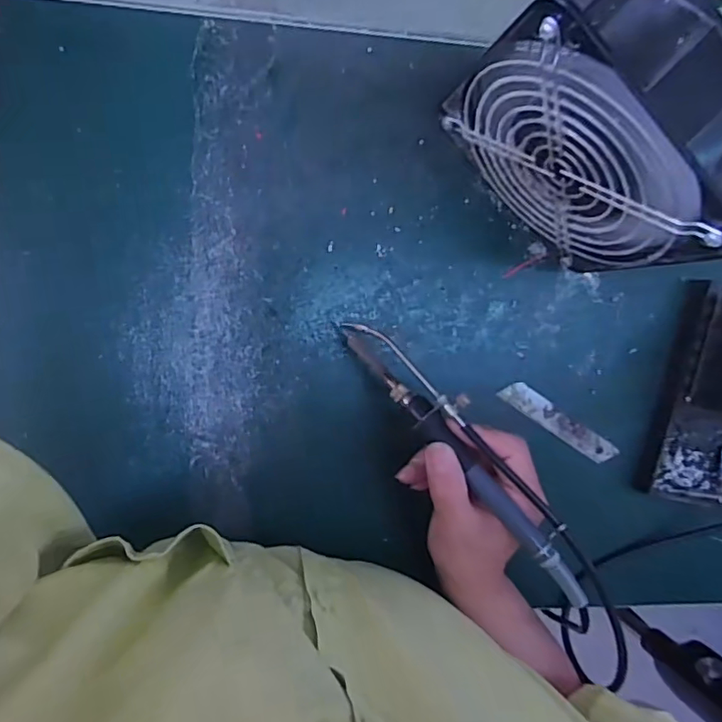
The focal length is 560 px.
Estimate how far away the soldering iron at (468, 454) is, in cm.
33.2
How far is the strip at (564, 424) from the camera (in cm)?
40.4
